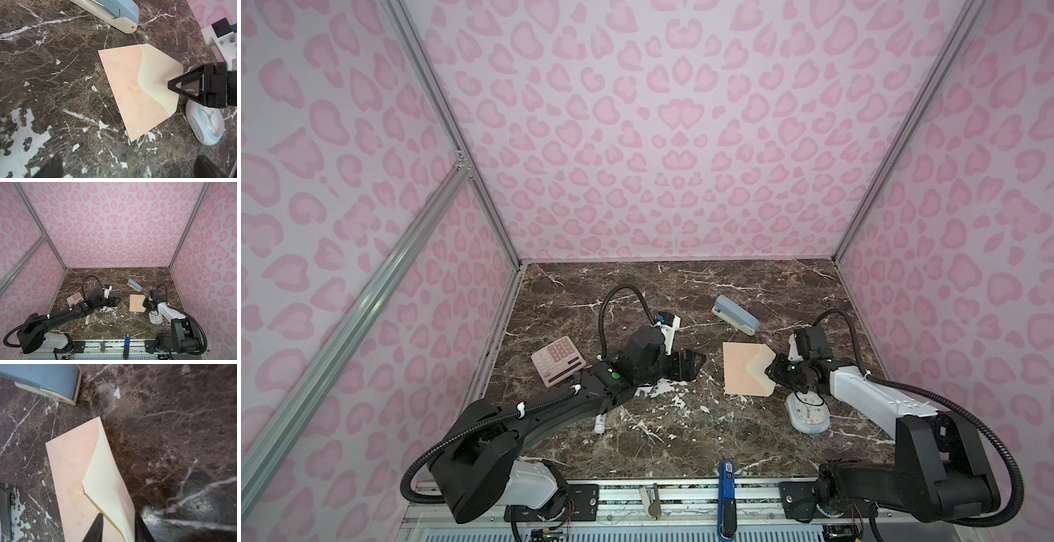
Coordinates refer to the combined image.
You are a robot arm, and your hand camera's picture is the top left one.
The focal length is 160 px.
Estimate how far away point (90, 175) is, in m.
0.218
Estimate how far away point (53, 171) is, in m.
0.084
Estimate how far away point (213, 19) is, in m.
0.595
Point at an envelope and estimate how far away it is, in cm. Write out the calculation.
Location: (128, 88)
Endpoints: (135, 44), (162, 121)
Span in pixels = √((162 - 135)² + (121 - 44)²) = 82 px
Real span ≈ 16.2 cm
Depth = focal length · real span / span in pixels = 160 · 16.2 / 82 = 31.6 cm
